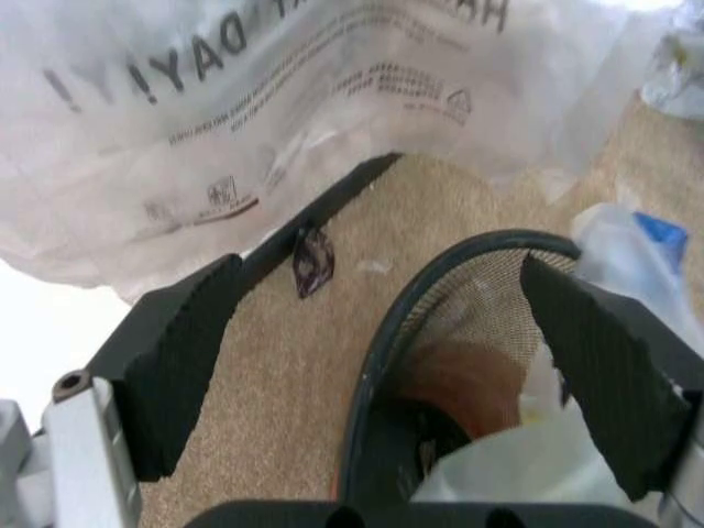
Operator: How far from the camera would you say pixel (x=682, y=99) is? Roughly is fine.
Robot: Pixel (x=682, y=99) has a depth from the camera of 666 millimeters.
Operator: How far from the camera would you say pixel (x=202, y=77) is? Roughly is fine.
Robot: Pixel (x=202, y=77) has a depth from the camera of 142 millimeters.
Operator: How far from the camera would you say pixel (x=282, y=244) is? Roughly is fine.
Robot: Pixel (x=282, y=244) has a depth from the camera of 432 millimeters.
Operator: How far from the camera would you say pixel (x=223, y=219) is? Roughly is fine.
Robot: Pixel (x=223, y=219) has a depth from the camera of 207 millimeters.
